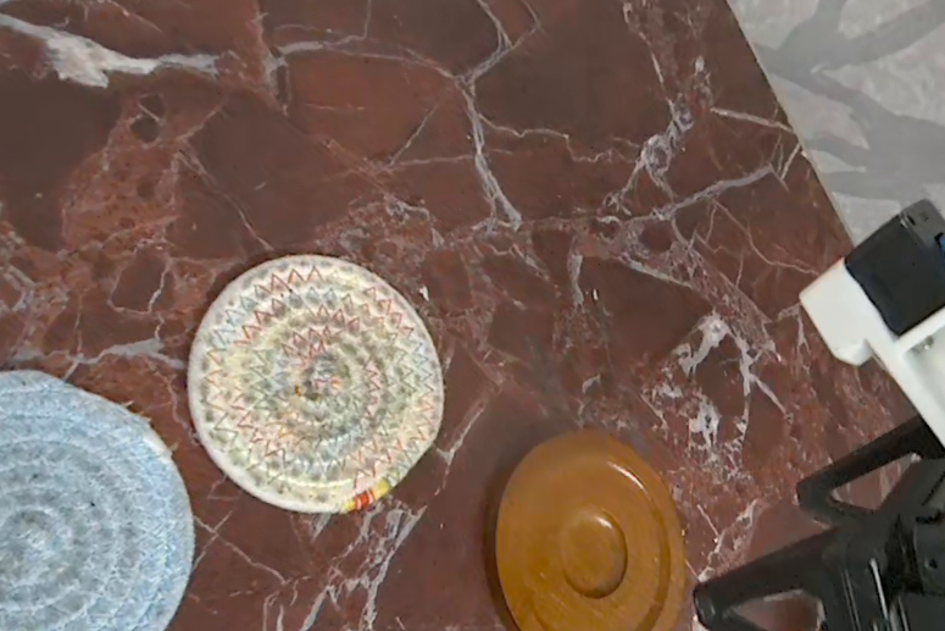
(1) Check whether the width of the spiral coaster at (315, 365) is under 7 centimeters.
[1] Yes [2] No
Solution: 2
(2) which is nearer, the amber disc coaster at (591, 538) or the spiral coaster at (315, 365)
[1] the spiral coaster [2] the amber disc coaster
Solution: 1
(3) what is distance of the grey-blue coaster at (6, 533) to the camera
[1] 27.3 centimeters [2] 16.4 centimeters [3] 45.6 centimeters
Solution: 1
